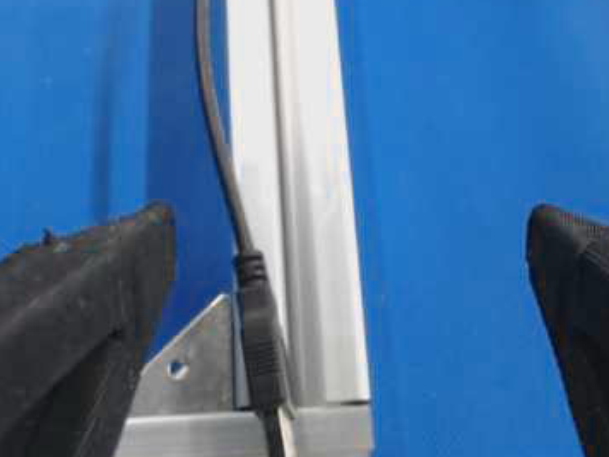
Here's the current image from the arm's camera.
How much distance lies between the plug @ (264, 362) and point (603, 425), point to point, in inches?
Around 3.8 inches
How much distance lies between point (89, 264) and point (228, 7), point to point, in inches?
Around 6.7 inches
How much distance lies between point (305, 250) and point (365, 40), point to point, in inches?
Around 3.5 inches
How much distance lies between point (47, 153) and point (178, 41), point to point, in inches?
Around 2.0 inches
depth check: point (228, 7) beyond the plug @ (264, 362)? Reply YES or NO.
YES
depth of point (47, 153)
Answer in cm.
Around 28.4 centimeters
